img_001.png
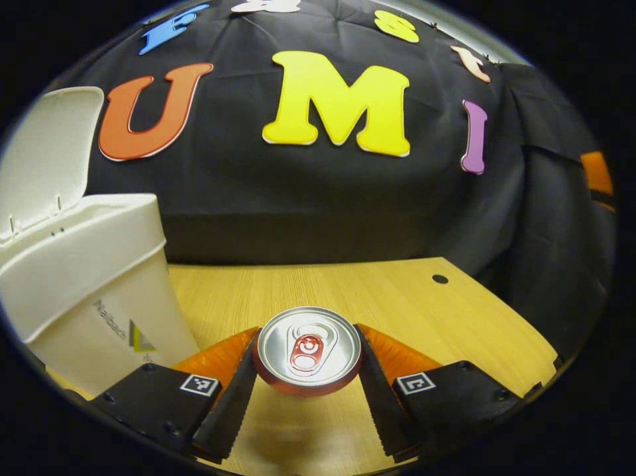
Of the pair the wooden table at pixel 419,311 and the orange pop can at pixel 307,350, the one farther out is the wooden table.
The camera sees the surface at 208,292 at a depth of 0.398 m.
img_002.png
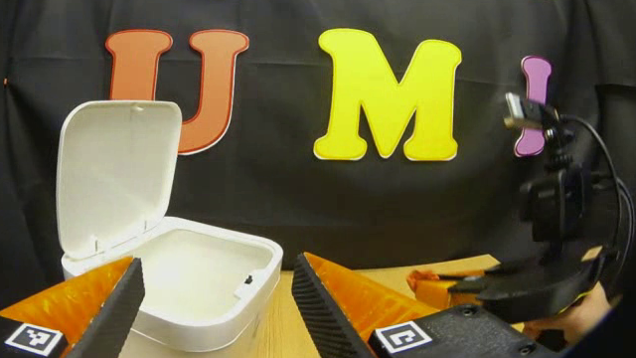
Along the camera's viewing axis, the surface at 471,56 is 0.679 m out.
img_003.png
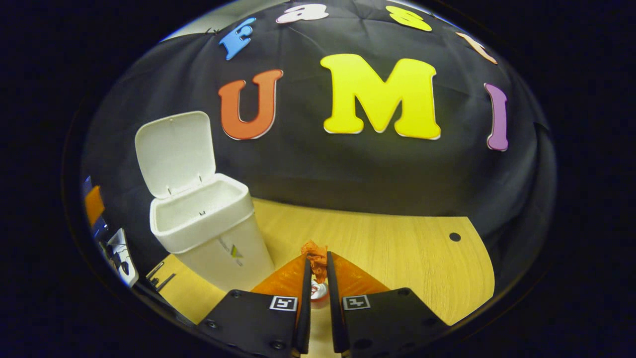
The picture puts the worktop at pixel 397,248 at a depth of 0.461 m.
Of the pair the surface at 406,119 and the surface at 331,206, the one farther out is the surface at 331,206.
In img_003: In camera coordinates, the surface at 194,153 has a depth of 0.310 m.
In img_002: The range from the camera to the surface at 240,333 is 0.279 m.
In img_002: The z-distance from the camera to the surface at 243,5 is 0.571 m.
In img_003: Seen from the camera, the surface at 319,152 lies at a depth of 0.564 m.
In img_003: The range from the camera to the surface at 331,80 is 0.427 m.
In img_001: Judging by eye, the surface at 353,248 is 0.556 m from the camera.
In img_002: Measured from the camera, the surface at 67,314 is 0.074 m away.
